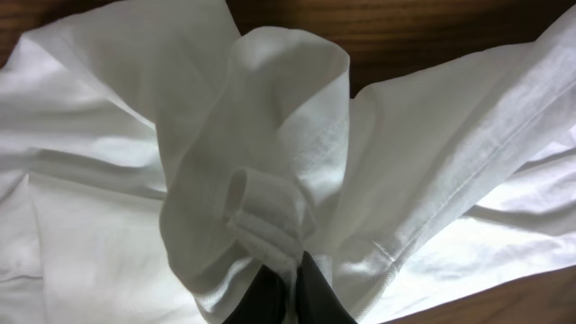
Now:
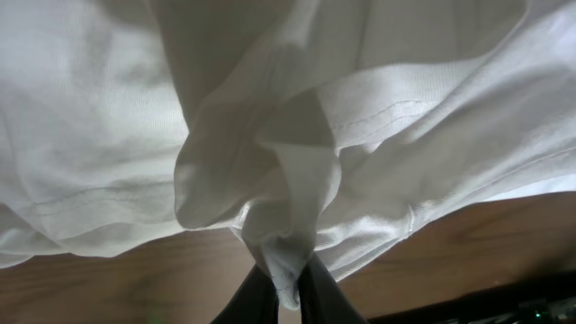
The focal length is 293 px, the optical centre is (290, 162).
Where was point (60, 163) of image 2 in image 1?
out of view
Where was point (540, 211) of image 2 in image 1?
[515, 312]
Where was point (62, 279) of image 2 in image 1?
out of view
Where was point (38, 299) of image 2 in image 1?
out of view
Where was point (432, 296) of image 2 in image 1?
out of view
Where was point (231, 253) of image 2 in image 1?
out of view
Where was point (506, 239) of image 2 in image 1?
out of view
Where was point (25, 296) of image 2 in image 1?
out of view
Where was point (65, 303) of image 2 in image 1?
out of view
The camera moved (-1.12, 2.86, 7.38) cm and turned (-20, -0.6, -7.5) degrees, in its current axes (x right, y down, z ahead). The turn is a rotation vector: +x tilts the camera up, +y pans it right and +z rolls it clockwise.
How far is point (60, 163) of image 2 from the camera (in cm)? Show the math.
Match in image 1: out of view, so can't triangulate
Estimated depth ≈ 12.9 cm
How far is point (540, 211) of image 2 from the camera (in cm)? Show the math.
Match in image 1: (515, 312)
Lens distortion: small
With the camera's turn undone = (515, 312) rotated by (20, 0.6, 7.5) degrees = (480, 224)
Shift in x = 480 - 540 = -60 px
Pixels from centre = 480 - 290 = 190 px
Depth = (focal length * move right - pixels from centre * move ahead) / shift = (293 * (-1.12) - 190 * 7.38) / (-60) = (-328.16 - 1402.2) / (-60) = -1730.36 / (-60) = 28.8 cm
